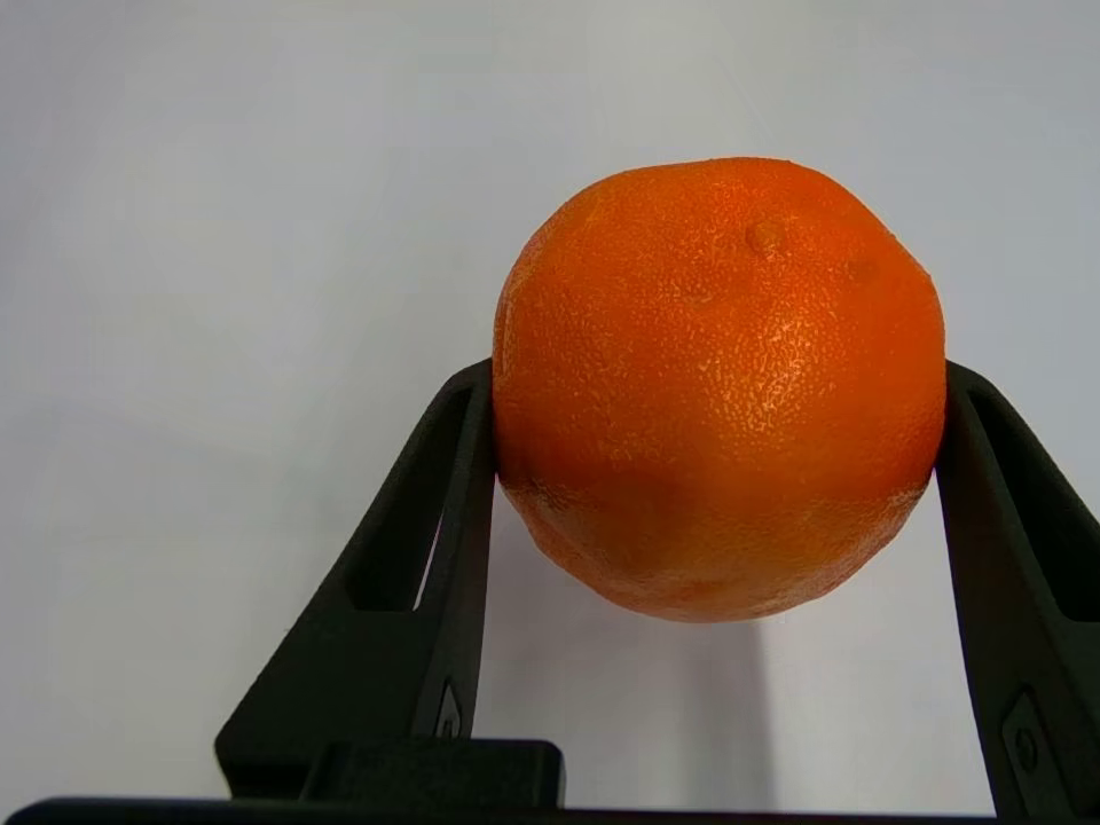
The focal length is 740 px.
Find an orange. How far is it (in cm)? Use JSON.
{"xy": [716, 368], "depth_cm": 9.4}
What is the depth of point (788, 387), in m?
0.094
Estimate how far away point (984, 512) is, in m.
0.098
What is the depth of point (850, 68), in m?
0.348
